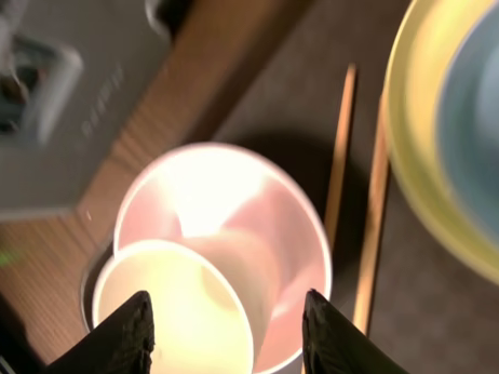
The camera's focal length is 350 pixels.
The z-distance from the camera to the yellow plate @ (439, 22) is sixteen centimetres.
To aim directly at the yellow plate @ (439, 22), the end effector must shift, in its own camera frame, up.
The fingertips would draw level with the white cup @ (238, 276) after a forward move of four centimetres.
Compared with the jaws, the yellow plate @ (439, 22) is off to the right.
